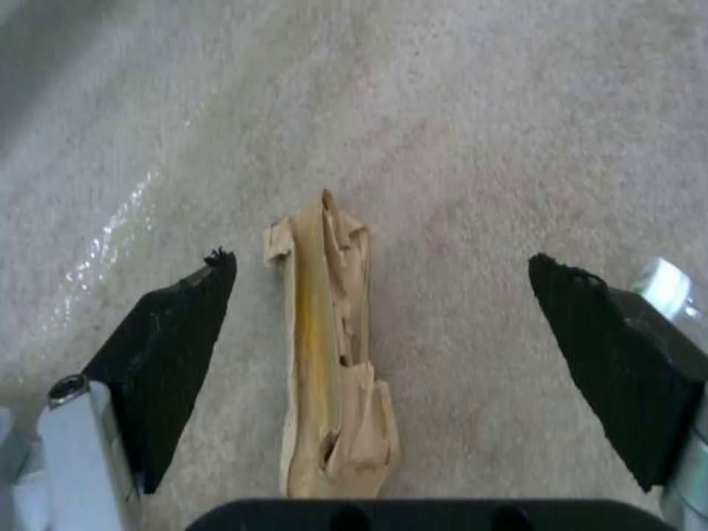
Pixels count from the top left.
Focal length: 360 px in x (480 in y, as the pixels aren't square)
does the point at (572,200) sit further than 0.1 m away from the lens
yes

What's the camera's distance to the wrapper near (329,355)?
about 0.216 m

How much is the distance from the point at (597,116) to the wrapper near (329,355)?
about 0.244 m

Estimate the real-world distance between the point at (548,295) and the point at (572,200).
about 0.183 m

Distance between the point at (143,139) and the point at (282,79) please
about 0.133 m

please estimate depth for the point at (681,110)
about 0.264 m

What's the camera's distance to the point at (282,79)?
about 0.315 m

